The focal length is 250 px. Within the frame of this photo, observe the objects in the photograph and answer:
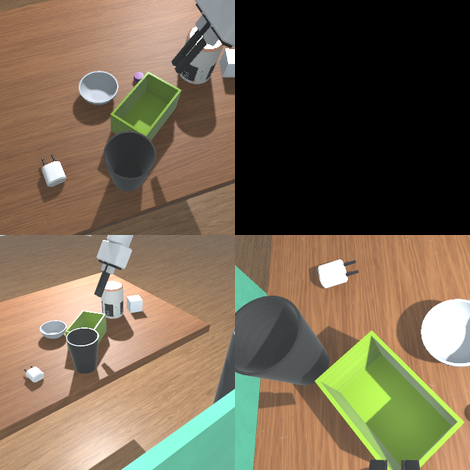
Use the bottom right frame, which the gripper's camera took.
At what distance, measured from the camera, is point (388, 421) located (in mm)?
283

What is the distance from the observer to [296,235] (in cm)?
43.2

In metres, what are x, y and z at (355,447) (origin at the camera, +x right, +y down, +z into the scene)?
(0.005, 0.108, 0.287)

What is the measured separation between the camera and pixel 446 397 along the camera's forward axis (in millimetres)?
275

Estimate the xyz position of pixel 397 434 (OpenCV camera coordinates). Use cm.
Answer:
(5.1, 9.2, 27.5)

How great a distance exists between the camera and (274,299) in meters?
0.263

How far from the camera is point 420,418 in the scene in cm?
27.3

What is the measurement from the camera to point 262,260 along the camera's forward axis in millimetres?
1631

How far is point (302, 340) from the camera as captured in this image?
24.3 centimetres

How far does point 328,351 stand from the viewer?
1.114 ft

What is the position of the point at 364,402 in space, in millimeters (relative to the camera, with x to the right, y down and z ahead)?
(16, 60, 298)

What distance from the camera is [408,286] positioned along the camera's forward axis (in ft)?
1.107
